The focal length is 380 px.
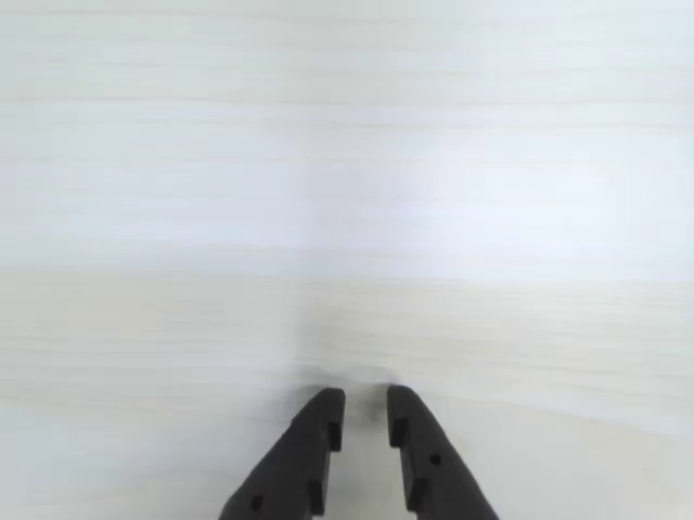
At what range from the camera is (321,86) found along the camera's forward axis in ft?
0.430

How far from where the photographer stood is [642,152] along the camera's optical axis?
124mm

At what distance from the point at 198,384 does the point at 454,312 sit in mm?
95

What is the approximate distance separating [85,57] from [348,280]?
12.5cm

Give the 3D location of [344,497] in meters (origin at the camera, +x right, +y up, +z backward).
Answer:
(0.010, -0.077, -0.137)

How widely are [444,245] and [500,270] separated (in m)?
0.021

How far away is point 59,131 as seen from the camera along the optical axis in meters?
0.138

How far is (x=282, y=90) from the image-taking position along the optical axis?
132 millimetres

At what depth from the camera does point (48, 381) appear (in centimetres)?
14.0

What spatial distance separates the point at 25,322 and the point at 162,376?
0.056 meters

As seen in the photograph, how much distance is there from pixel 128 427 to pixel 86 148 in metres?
0.103

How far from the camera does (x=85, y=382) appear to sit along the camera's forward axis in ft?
0.458

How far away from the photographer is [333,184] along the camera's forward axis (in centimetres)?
13.2

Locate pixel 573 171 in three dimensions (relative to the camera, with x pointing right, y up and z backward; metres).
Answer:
(0.085, 0.038, -0.126)

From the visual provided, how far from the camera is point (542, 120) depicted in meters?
0.126

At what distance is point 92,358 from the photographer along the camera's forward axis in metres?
0.139

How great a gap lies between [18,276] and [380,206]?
13.6 cm

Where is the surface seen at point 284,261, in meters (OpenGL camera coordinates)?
(-0.011, 0.008, -0.134)
